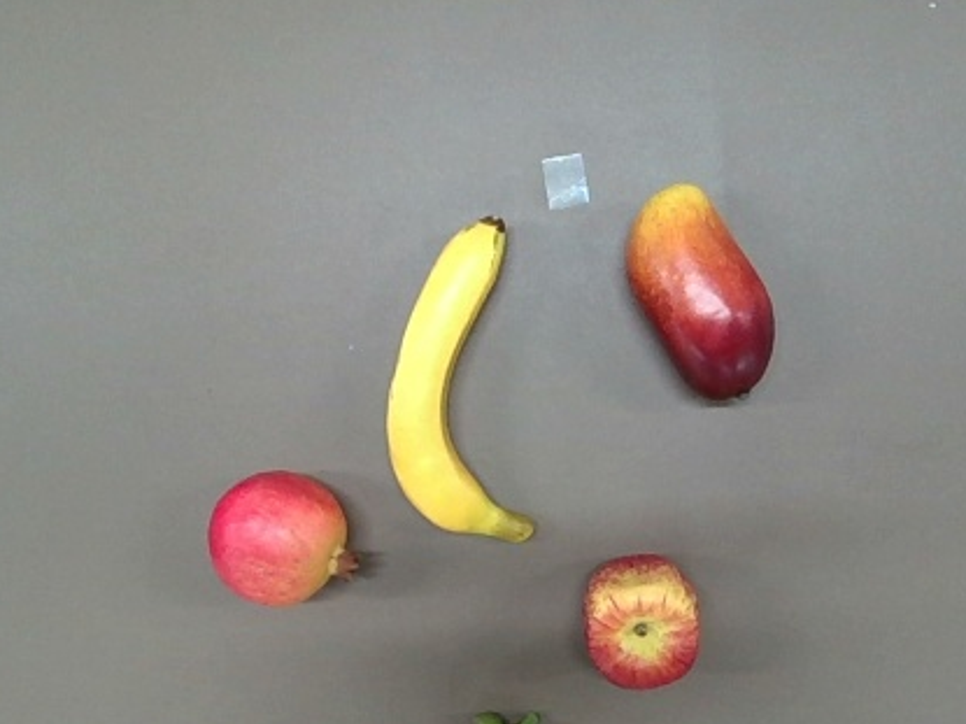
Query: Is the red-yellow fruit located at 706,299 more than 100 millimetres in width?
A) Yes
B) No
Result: B
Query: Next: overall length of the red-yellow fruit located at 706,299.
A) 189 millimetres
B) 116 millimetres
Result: B
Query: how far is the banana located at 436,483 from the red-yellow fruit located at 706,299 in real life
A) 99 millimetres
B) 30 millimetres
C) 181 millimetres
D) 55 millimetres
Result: C
